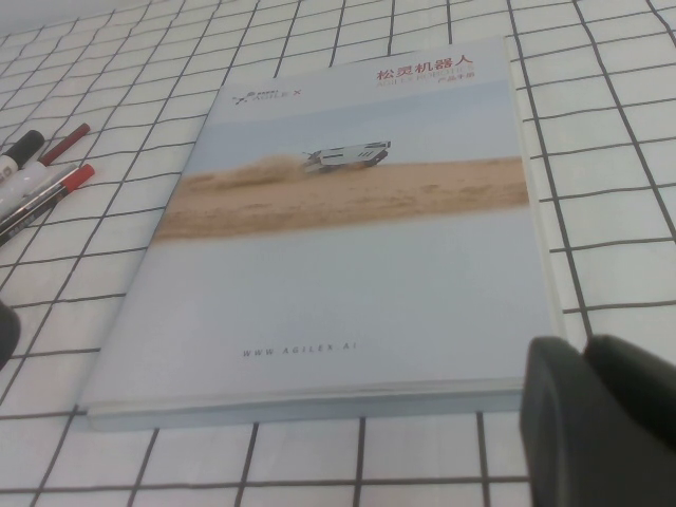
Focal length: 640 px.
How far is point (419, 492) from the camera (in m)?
0.239
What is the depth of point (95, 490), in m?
0.280
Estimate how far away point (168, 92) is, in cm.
56.3
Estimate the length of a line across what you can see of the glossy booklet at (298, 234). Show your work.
Actual span ≈ 21.9 cm
Opposite edges: (151, 241), (533, 223)
Span in pixels = √((533 - 151)² + (241 - 223)²) = 382 px
